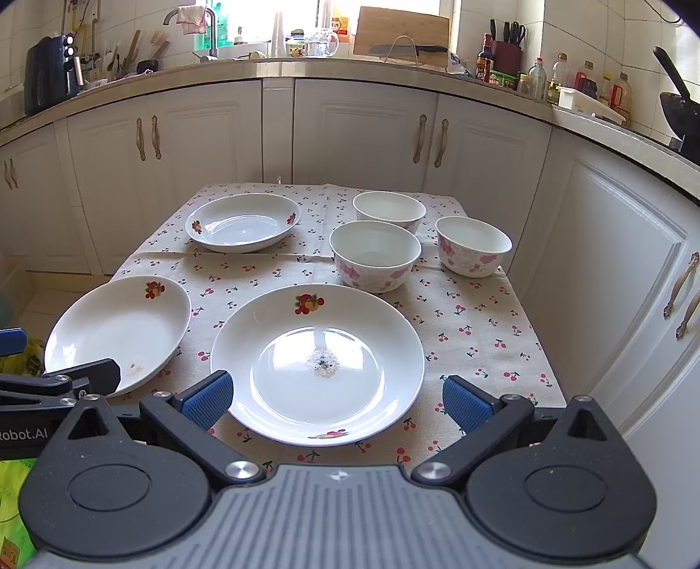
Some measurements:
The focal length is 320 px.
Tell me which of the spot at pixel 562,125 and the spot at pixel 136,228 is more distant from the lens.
the spot at pixel 136,228
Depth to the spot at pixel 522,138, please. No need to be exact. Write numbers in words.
seven hundred fifty-nine millimetres
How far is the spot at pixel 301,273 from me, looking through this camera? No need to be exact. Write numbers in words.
four hundred twelve millimetres
